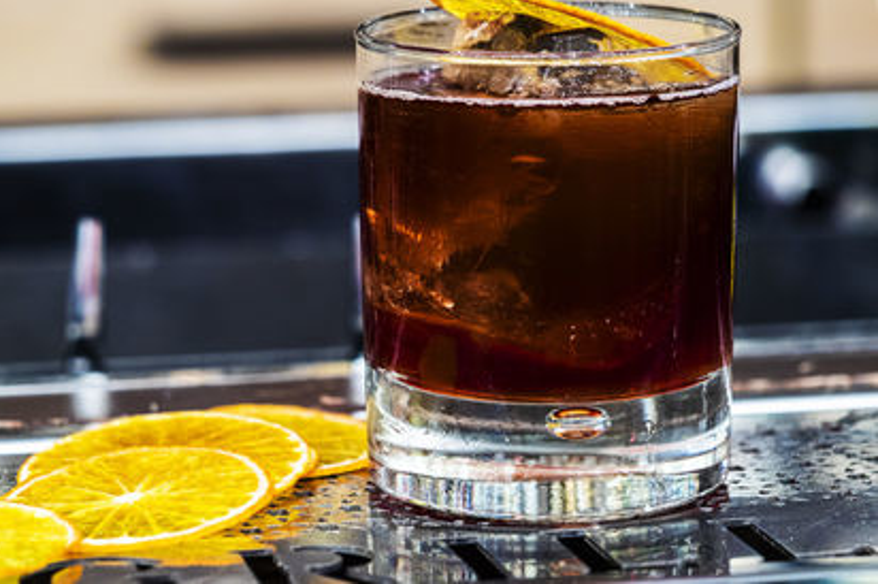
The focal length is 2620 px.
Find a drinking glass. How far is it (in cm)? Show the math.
Position in the image: (548, 263)
Edges: (544, 518), (574, 3)
Size in pixels = √((574 - 544)² + (518 - 3)²) = 516 px
Actual size ≈ 10.5 cm
Distance from the camera = focal length · actual size / size in pixels = 2620 · 10.5 / 516 = 53.3 cm
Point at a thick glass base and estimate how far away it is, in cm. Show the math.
Position in the image: (546, 450)
Edges: (371, 450), (725, 455)
Size in pixels = √((725 - 371)² + (455 - 450)²) = 354 px
Actual size ≈ 7.2 cm
Distance from the camera = focal length · actual size / size in pixels = 2620 · 7.2 / 354 = 53.3 cm
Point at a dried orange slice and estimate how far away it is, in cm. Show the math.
Position in the image: (190, 433)
Edges: (30, 457), (314, 452)
Size in pixels = √((314 - 30)² + (457 - 452)²) = 284 px
Actual size ≈ 6.4 cm
Distance from the camera = focal length · actual size / size in pixels = 2620 · 6.4 / 284 = 59.0 cm
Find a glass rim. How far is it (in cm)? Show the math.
Position in the image: (563, 56)
Edges: (354, 39), (738, 35)
Size in pixels = √((738 - 354)² + (39 - 35)²) = 384 px
Actual size ≈ 8.1 cm
Distance from the camera = focal length · actual size / size in pixels = 2620 · 8.1 / 384 = 55.3 cm
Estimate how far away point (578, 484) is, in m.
0.53
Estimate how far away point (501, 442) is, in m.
0.53
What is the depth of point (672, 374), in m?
0.54
